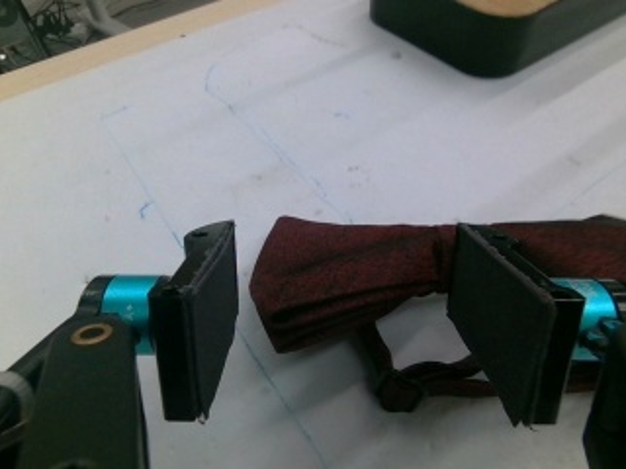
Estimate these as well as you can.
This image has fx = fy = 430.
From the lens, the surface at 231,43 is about 23.6 cm away.
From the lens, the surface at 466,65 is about 20.5 cm away.
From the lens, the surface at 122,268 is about 14.6 cm away.
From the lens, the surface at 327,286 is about 9.5 cm away.
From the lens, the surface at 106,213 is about 16.1 cm away.
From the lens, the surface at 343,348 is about 12.6 cm away.
